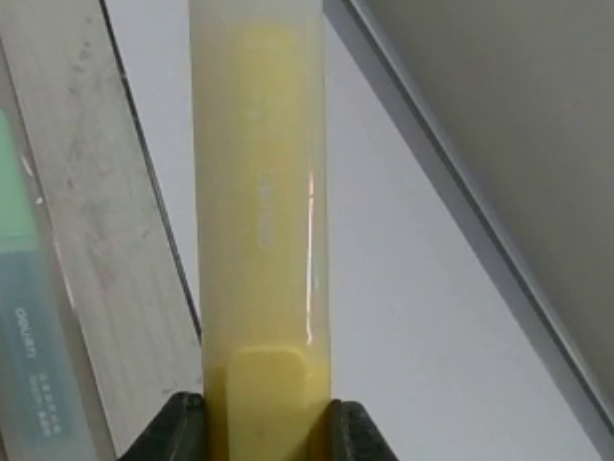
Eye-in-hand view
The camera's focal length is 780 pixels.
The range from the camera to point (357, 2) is 42.5 cm.
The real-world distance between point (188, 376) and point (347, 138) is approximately 19.2 cm.
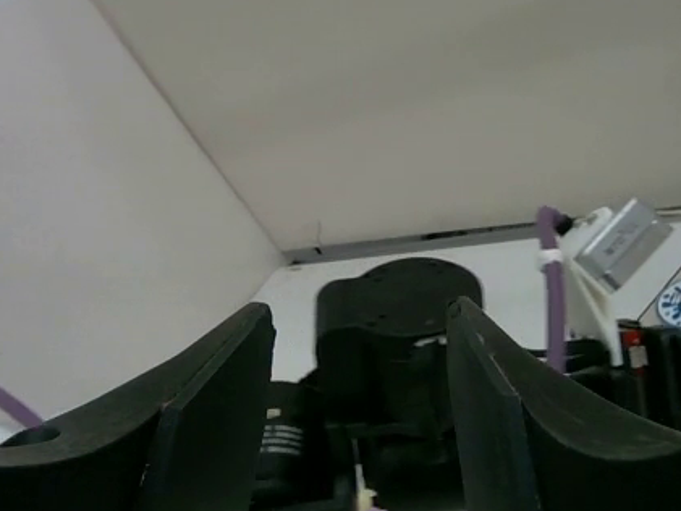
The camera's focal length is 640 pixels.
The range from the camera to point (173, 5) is 90.2 cm.
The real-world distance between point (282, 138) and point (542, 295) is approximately 46.8 cm.
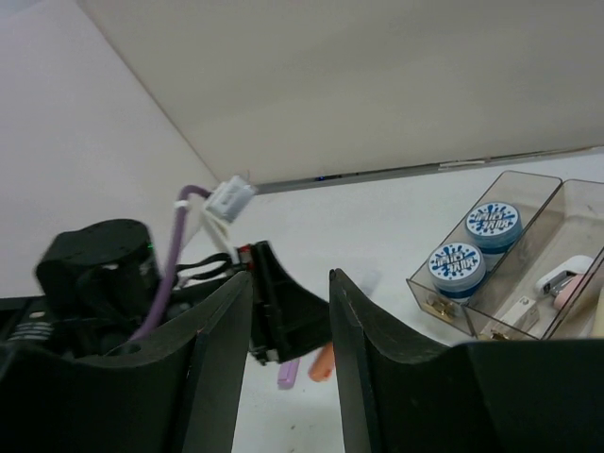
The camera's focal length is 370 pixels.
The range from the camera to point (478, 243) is 45.2 cm.
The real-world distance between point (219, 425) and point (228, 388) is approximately 1.2 cm.
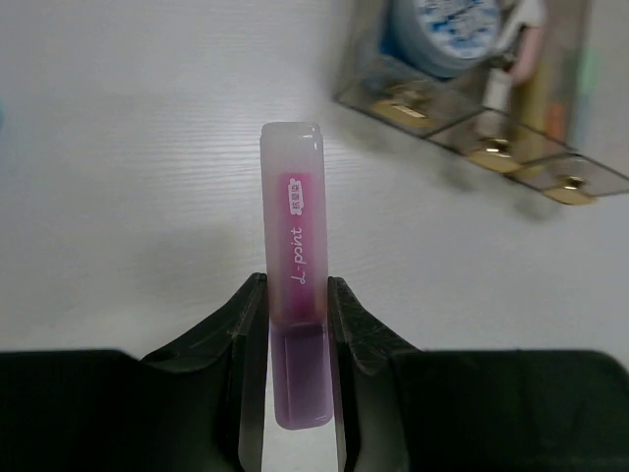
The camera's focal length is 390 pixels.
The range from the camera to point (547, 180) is 30.8 cm.
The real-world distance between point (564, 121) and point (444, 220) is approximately 14.1 cm.
